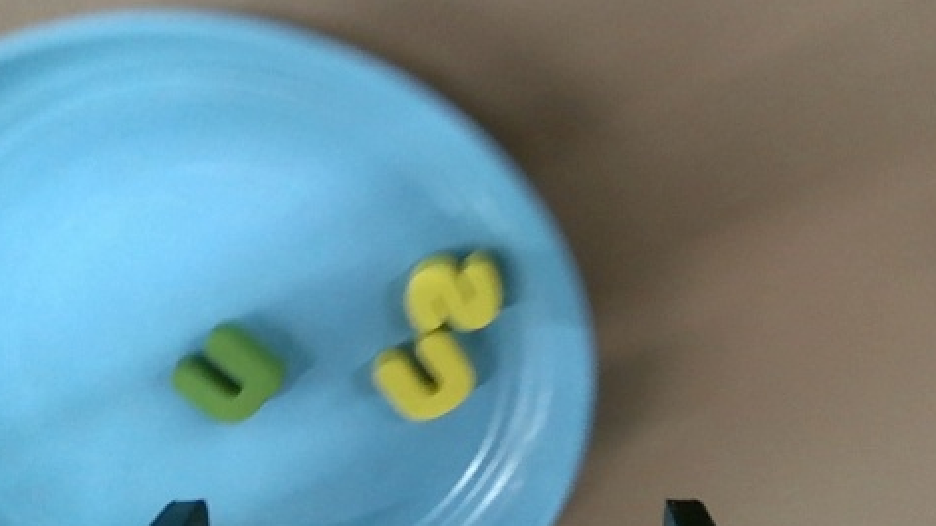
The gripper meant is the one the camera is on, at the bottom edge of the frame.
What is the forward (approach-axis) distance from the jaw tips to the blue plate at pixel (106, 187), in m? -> 0.036
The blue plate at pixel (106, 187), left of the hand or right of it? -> left
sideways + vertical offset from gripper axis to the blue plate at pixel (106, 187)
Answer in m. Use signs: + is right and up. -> -0.087, 0.069
